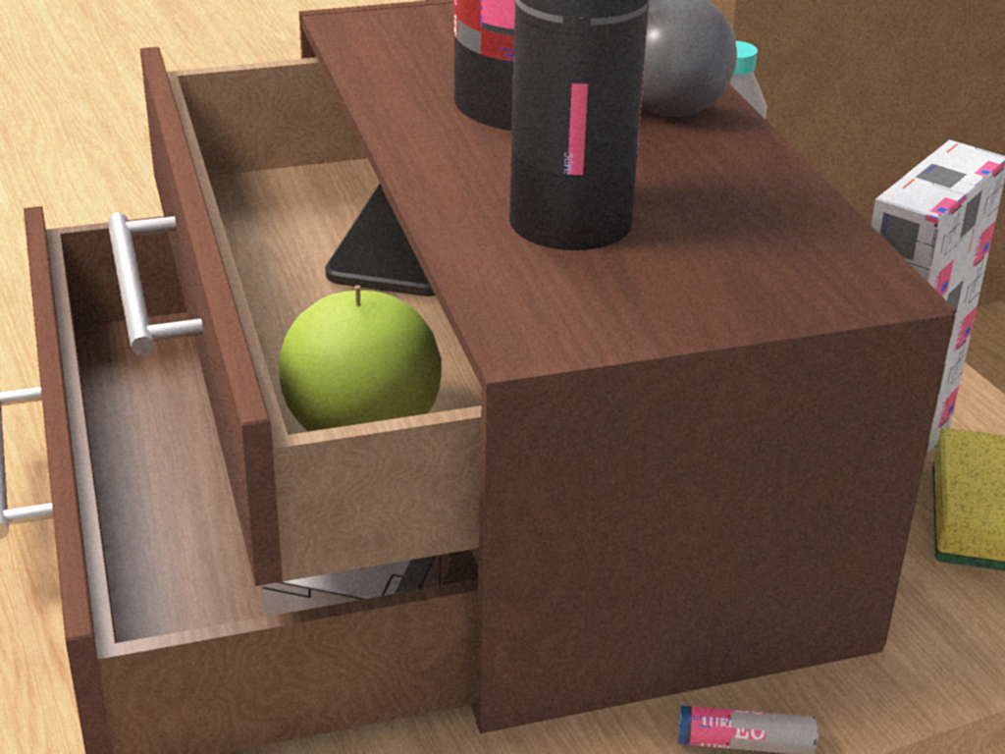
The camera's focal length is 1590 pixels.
sensor-to-surface at (567,562) distance - 28.7 inches.
larger camera distance the surface at (16,21) or the ball at (686,57) - The surface at (16,21).
distance camera to the battery at (747,730) - 29.9 inches.
straight-line distance the ball at (686,57) to the battery at (747,730) - 13.6 inches.
distance between the surface at (397,189) and the surface at (16,21) - 33.8 inches.
